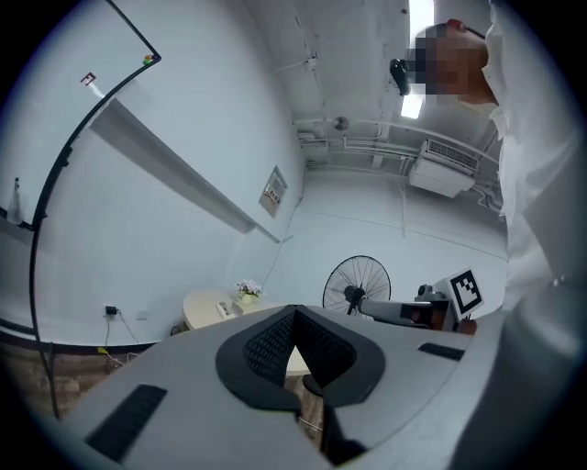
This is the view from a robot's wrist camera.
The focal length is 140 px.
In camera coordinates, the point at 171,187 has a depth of 2.5 feet.
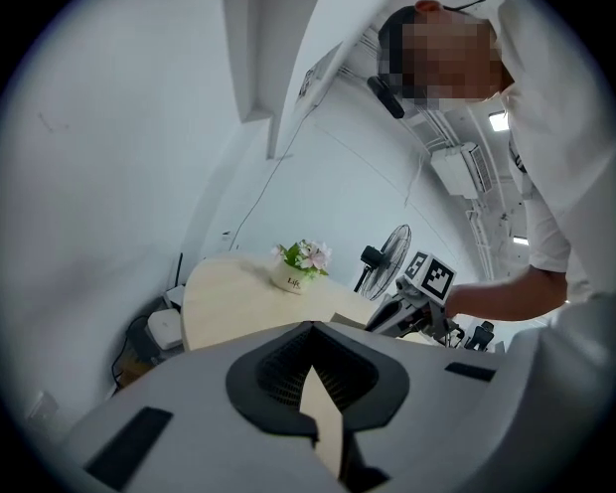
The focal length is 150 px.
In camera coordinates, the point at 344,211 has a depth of 5.6 feet.
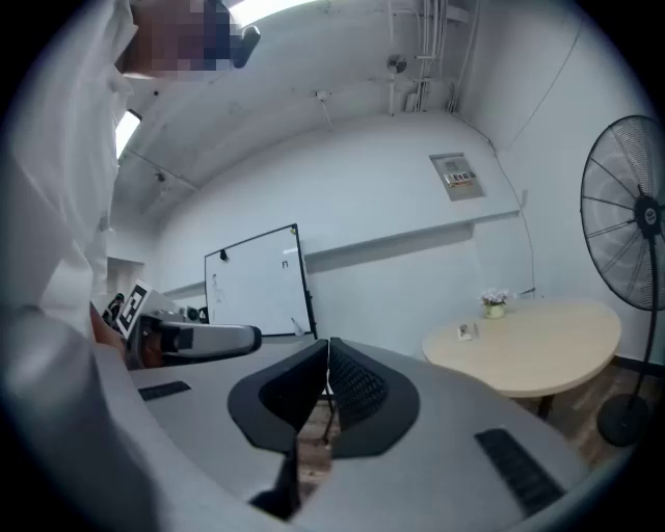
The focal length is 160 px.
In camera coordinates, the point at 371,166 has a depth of 4.4 feet.
